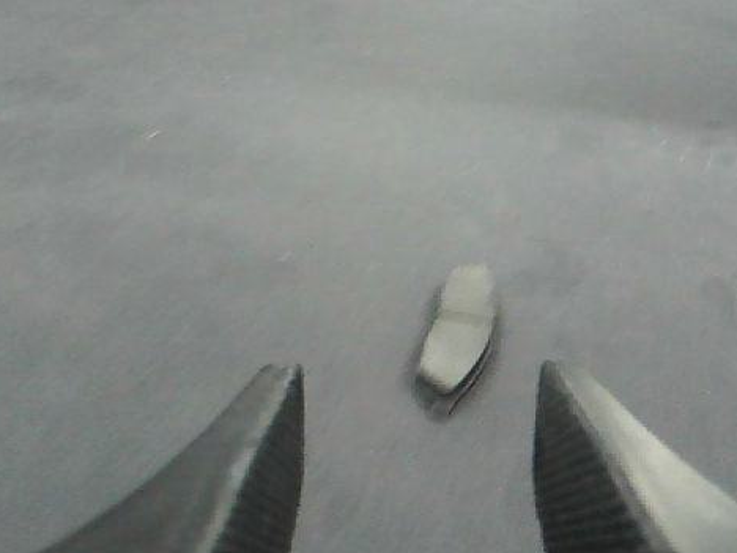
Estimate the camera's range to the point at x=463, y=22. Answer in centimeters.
roughly 78.2 cm
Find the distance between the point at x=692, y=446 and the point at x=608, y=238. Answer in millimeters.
roughly 163 mm
